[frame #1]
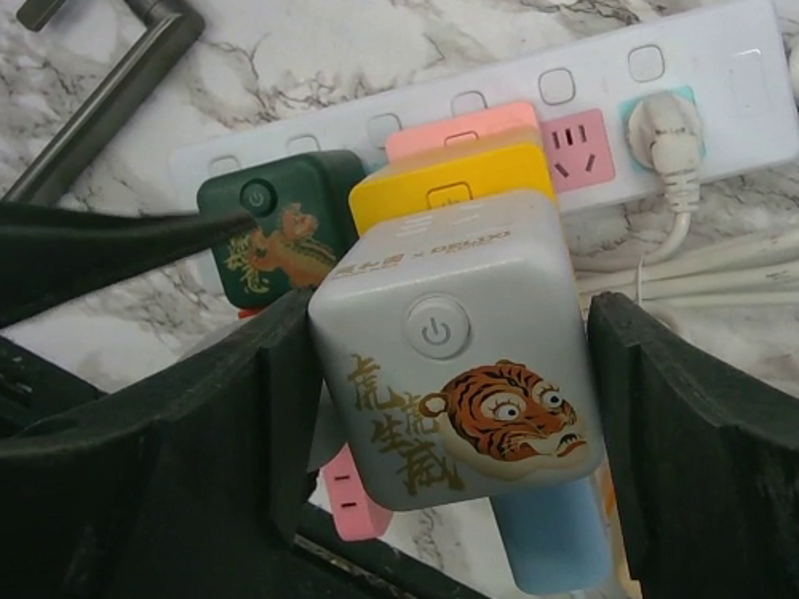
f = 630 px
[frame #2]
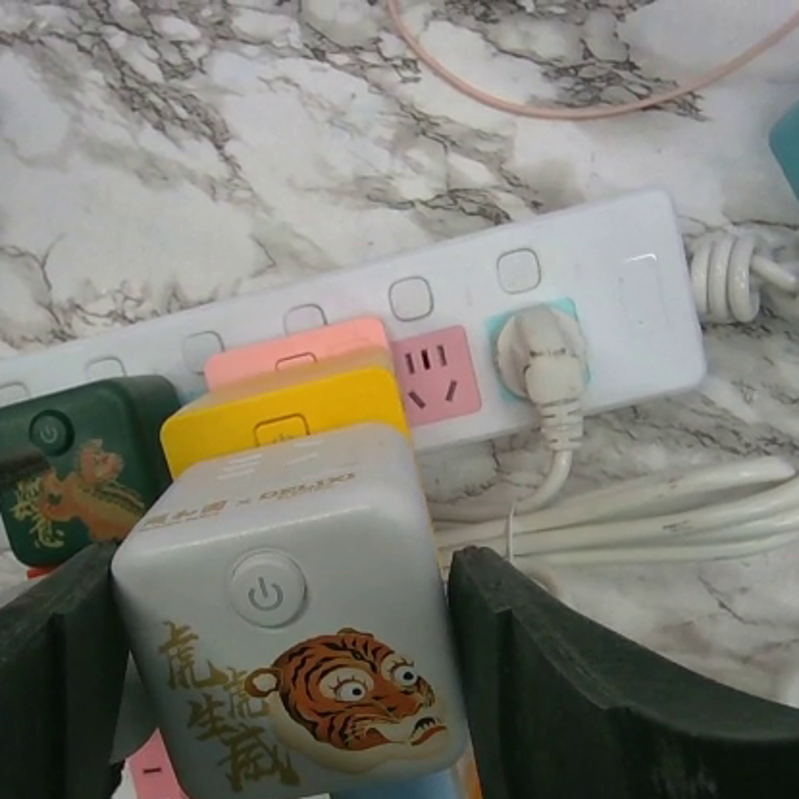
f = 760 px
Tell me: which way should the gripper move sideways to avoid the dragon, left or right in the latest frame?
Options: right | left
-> right
